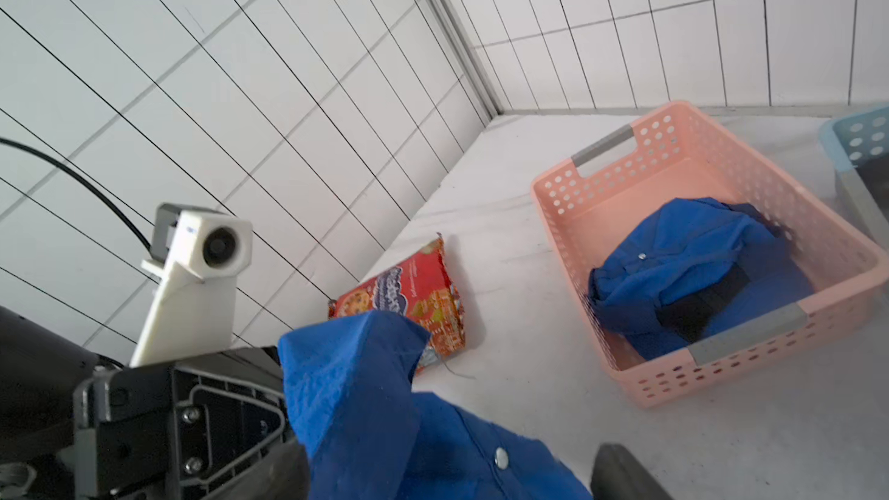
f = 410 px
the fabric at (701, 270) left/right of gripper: Right.
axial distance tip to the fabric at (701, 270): 0.257m.
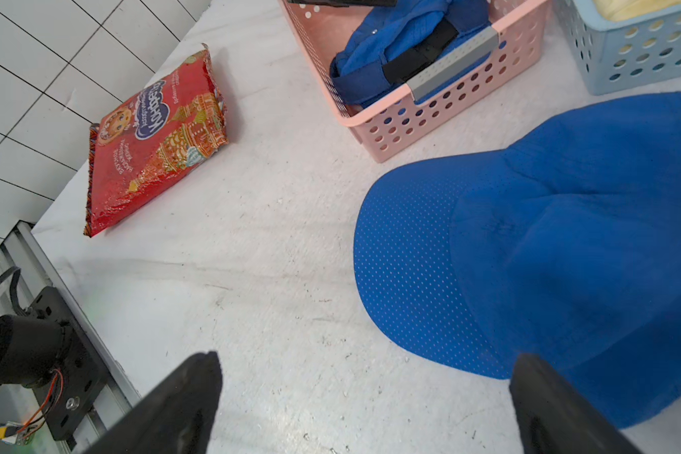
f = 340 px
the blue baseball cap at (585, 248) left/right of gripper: Right.
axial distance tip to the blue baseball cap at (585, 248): 0.081m.
